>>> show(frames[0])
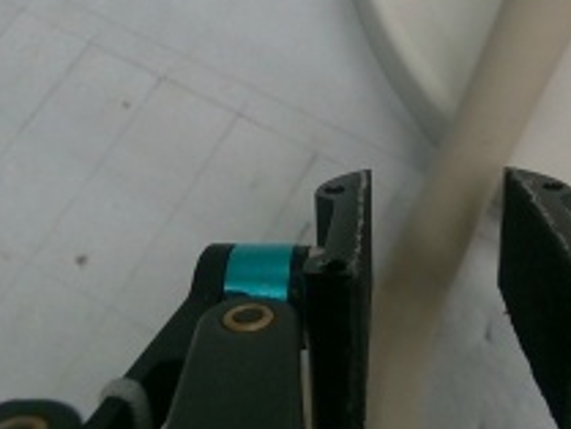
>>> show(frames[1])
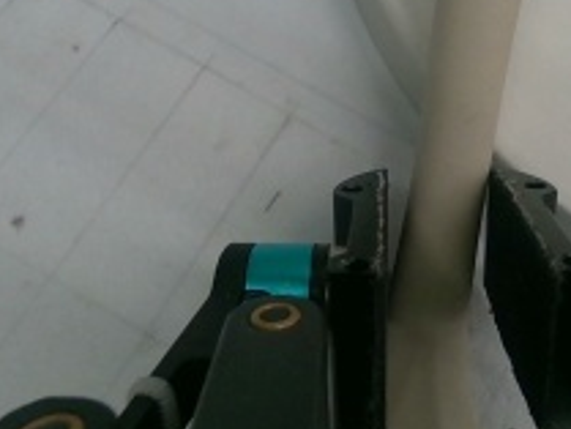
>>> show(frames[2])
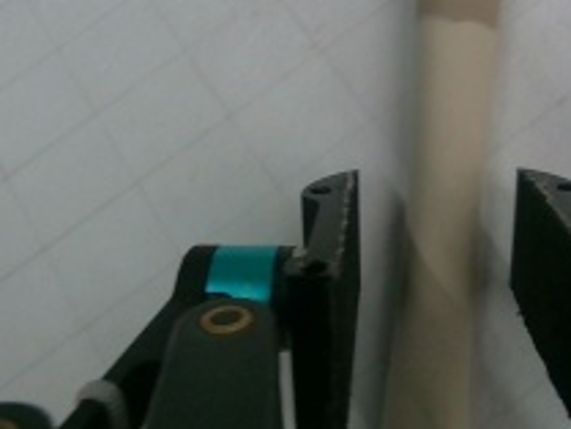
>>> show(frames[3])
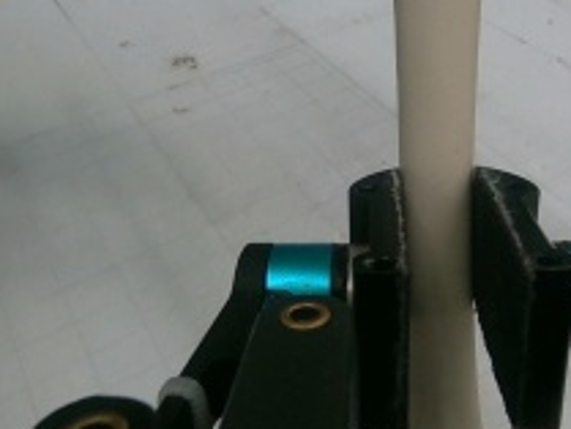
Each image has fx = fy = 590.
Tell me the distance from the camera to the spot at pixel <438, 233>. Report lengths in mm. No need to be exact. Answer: 99 mm.
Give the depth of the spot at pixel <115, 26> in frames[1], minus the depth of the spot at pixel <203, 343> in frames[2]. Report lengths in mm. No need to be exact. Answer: 52 mm.
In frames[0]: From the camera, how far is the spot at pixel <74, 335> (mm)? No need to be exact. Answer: 117 mm.
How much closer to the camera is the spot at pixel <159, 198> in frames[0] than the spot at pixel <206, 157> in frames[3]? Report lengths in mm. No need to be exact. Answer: 211 mm.
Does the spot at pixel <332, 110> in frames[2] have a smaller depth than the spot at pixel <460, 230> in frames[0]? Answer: No.
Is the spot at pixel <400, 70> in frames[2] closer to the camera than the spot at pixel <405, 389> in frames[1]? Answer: No.
